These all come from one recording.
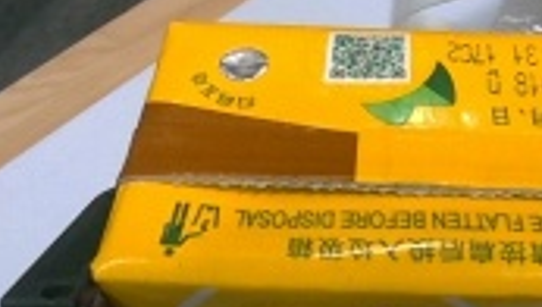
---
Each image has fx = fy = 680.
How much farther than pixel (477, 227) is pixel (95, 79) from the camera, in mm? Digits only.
364
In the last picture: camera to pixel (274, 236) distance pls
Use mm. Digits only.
71
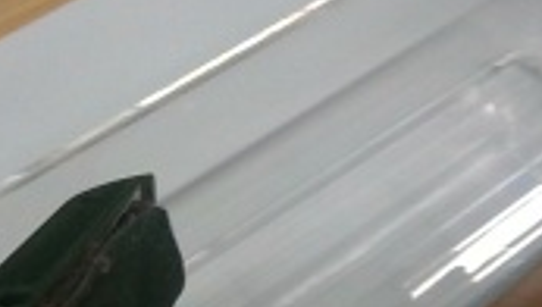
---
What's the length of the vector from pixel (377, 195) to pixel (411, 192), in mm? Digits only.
13
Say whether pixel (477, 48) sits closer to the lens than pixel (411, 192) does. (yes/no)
No.
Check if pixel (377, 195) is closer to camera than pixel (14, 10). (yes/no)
Yes.
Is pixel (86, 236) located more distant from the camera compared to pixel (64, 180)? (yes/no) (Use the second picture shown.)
No.
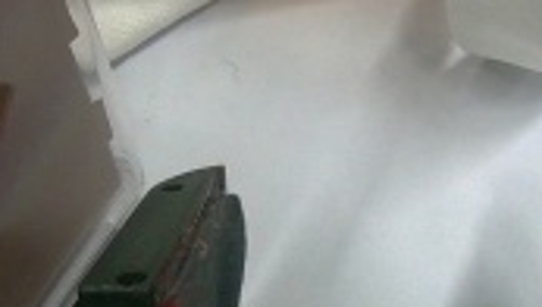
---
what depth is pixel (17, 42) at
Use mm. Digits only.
92
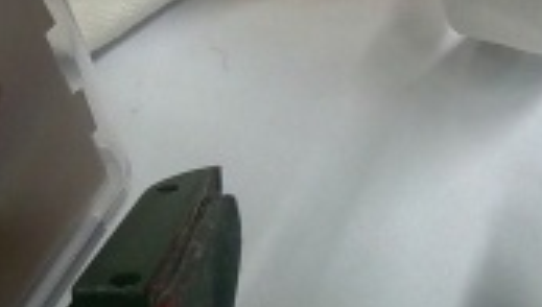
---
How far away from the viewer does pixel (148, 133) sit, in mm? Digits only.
136
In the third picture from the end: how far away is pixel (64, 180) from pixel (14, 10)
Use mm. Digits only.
164
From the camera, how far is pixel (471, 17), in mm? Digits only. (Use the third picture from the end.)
308
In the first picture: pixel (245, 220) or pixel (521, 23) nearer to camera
pixel (245, 220)
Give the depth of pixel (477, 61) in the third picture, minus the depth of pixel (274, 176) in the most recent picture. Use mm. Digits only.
21
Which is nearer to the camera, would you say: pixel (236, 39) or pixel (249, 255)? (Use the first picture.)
pixel (249, 255)
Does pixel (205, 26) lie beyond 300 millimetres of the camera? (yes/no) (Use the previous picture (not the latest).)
No.
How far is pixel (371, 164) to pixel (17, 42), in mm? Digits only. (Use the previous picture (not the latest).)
69
